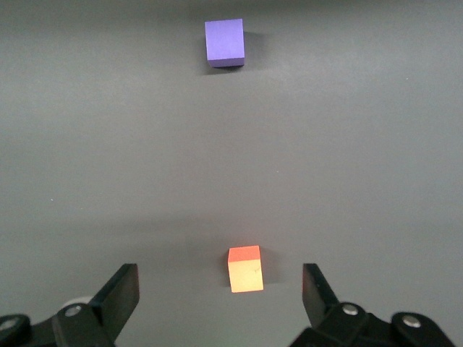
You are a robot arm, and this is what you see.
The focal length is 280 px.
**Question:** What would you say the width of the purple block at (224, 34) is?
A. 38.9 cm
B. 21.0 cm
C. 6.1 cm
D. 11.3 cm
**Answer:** C

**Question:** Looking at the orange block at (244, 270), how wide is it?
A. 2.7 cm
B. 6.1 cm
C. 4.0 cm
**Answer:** B

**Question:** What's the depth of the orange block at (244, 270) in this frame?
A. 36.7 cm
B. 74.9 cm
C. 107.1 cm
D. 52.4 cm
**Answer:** D

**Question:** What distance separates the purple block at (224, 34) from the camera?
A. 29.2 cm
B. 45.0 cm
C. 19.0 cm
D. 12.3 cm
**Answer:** B

